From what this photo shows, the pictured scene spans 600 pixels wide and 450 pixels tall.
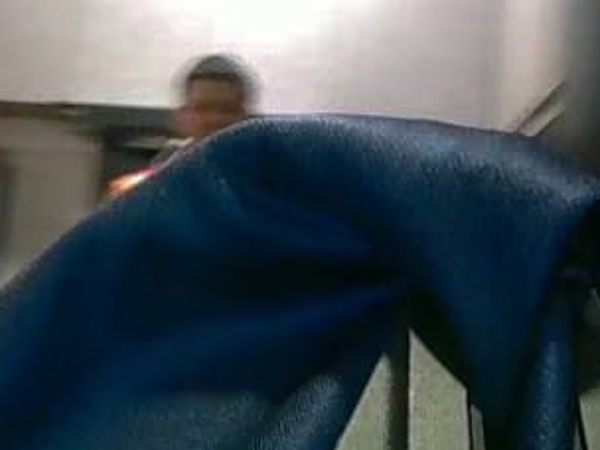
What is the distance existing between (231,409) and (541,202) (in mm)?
57

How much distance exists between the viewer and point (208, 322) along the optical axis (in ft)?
0.39

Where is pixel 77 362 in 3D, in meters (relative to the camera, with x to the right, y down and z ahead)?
(-0.032, 0.020, 0.125)

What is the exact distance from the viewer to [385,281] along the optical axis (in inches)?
3.89

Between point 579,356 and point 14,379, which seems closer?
point 579,356

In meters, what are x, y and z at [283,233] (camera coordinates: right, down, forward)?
(-0.002, 0.001, 0.107)

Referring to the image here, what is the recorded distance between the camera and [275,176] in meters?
0.10

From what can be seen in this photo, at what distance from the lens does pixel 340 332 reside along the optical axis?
10.6cm

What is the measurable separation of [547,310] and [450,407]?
13mm

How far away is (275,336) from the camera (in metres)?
0.11

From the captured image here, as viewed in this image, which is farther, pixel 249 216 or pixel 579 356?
pixel 249 216

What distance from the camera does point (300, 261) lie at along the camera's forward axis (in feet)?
0.35

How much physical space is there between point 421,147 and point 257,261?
0.03 m

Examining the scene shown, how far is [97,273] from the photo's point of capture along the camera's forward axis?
4.69 inches

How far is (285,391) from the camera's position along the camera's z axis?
110 mm

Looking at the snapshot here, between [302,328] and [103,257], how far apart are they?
31 millimetres

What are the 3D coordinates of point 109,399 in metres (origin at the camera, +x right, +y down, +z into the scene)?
(-0.028, 0.026, 0.126)

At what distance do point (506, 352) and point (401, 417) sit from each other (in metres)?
0.01

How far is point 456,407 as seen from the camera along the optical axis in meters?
0.07
